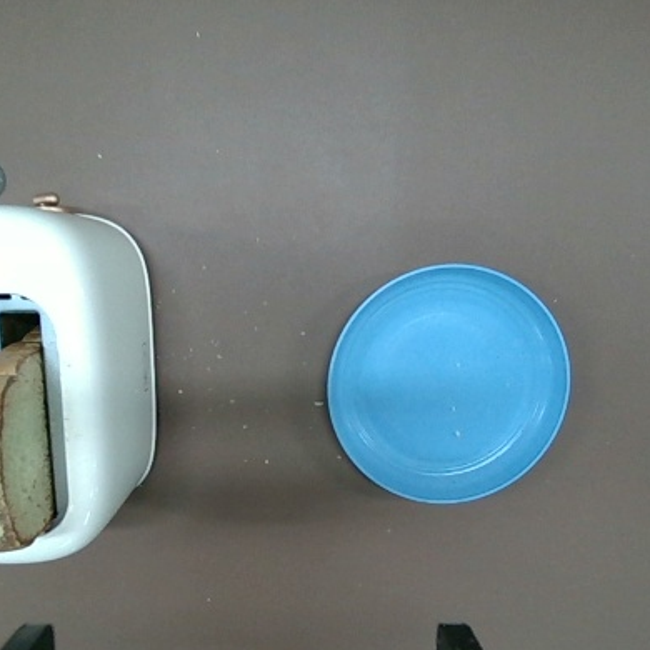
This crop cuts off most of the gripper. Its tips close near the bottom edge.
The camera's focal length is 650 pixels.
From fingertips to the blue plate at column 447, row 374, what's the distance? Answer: 412 mm.
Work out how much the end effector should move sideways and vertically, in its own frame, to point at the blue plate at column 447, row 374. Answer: Right by 143 mm, up by 45 mm.
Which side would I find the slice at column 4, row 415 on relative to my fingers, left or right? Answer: Left.
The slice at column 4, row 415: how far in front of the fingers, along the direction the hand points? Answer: 167 mm.
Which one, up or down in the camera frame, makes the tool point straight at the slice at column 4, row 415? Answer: Up.
